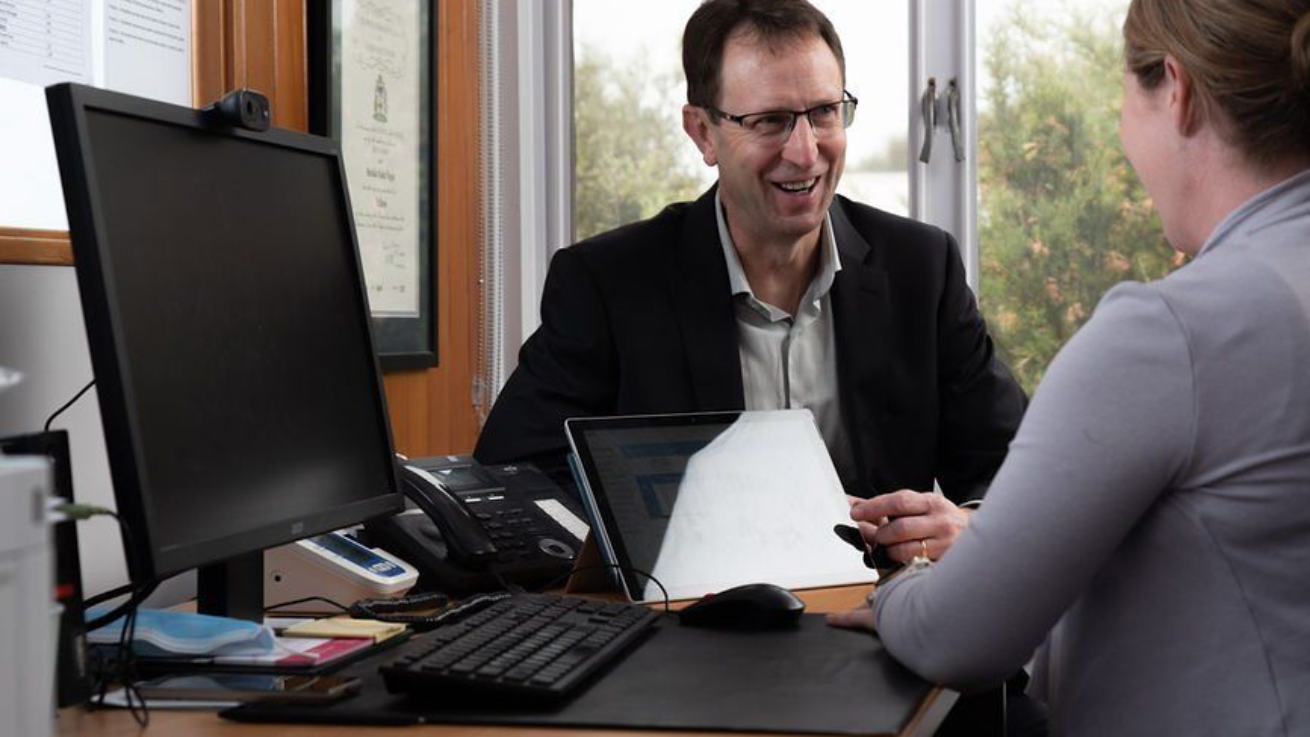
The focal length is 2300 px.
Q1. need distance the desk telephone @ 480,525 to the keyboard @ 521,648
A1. 40 centimeters.

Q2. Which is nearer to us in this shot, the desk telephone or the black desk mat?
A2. The black desk mat.

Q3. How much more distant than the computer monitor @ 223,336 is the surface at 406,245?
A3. 119 centimeters.

